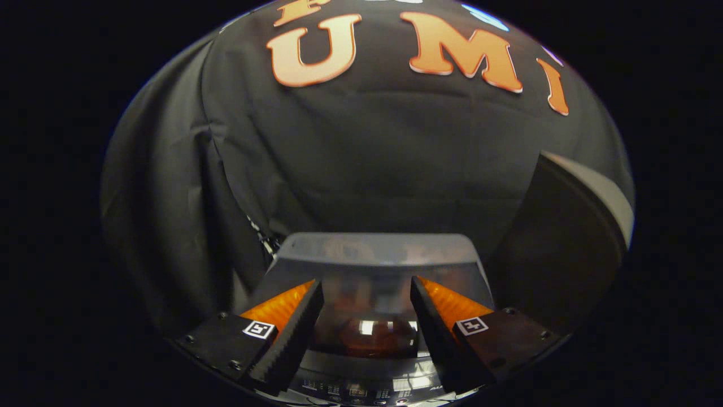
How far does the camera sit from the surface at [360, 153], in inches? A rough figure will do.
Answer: 22 inches
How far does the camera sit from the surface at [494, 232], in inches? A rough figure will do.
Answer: 26 inches
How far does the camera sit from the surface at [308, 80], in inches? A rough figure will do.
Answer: 16 inches
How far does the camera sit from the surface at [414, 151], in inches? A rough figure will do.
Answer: 20 inches
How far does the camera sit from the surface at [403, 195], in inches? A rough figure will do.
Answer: 25 inches
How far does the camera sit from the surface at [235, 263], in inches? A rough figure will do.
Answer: 26 inches
